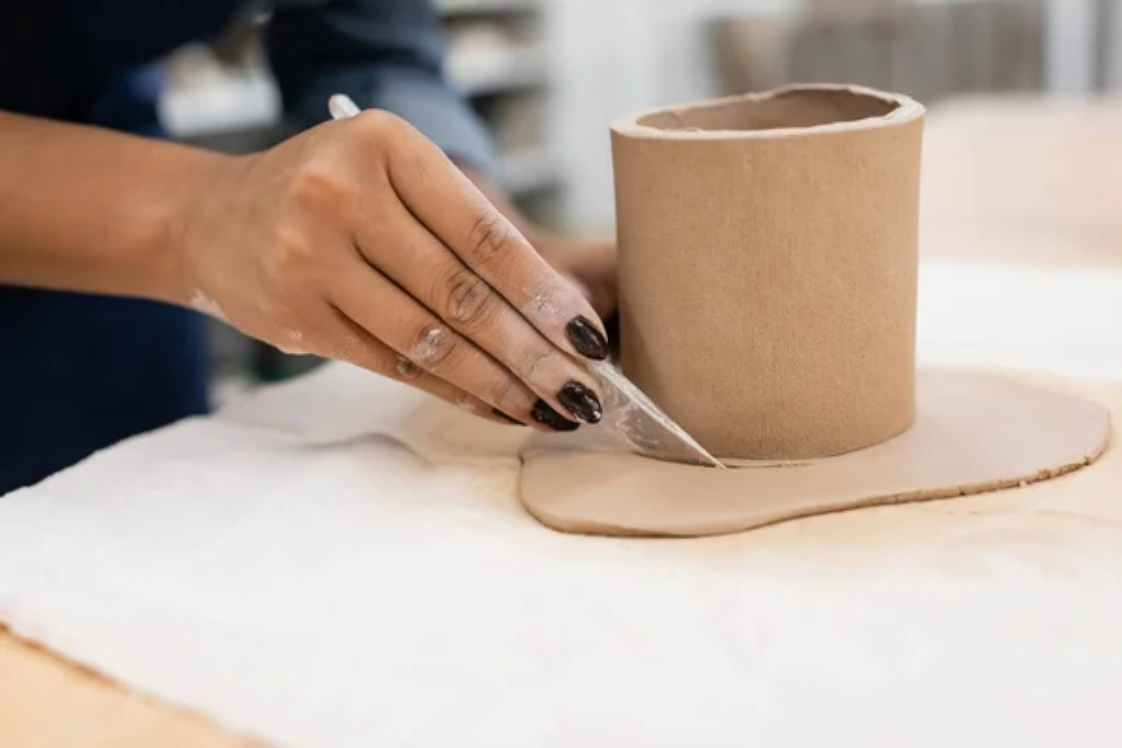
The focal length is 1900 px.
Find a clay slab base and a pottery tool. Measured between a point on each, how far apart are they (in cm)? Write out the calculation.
Clay slab base: at (887, 472), depth ~ 56.8 cm
Pottery tool: at (616, 386), depth ~ 58.3 cm
Gap in the image plane ~ 8.5 cm
Depth gap = 58.3 - 56.8 = 1.5 cm
Distance = sqrt(gap in the image plane**2 + depth gap**2) = sqrt(8.5**2 + 1.5**2) = 8.6 cm
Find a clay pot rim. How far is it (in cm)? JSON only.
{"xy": [881, 120], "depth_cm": 55.7}
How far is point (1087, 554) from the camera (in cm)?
52.1
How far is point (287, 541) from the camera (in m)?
0.553
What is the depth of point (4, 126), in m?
0.656
